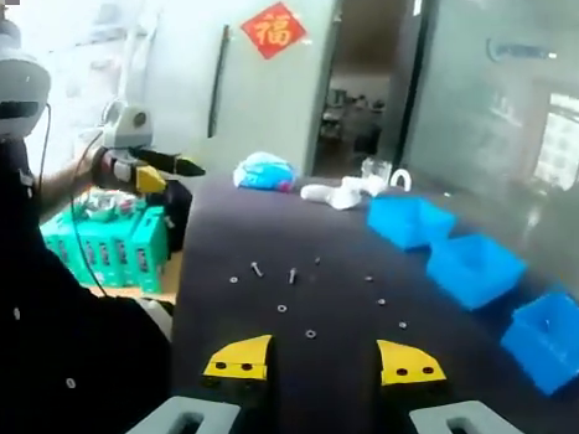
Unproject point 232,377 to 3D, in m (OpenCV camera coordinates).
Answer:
(-0.020, 0.051, 0.072)

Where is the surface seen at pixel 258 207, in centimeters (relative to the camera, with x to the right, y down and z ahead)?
(-6.3, -1.9, 52.8)

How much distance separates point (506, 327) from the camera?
242 millimetres

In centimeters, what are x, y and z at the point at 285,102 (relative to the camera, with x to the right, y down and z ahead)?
(-4.4, -76.8, 165.3)

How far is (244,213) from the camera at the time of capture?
49.3cm

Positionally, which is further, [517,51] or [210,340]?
[517,51]

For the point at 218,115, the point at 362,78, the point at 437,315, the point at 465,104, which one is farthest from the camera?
the point at 218,115

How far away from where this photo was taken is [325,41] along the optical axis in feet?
4.88

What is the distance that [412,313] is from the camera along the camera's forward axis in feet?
0.92

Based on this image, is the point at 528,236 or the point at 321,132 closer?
the point at 528,236

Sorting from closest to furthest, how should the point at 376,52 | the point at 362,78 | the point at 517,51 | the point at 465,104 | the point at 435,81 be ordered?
the point at 517,51 → the point at 465,104 → the point at 435,81 → the point at 376,52 → the point at 362,78

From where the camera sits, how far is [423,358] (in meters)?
0.08

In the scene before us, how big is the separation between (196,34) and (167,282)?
1.57 metres

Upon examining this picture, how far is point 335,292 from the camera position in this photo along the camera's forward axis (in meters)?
0.32

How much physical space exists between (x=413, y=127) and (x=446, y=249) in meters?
0.68

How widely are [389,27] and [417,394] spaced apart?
1.57 m

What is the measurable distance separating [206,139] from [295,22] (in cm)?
99.8

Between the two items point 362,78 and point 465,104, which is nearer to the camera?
point 465,104

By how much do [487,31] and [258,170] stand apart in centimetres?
78.7

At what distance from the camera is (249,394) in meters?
0.06

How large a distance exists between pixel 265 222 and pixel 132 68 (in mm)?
1742

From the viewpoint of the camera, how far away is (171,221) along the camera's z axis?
1575 millimetres

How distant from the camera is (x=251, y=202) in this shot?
55.0 centimetres
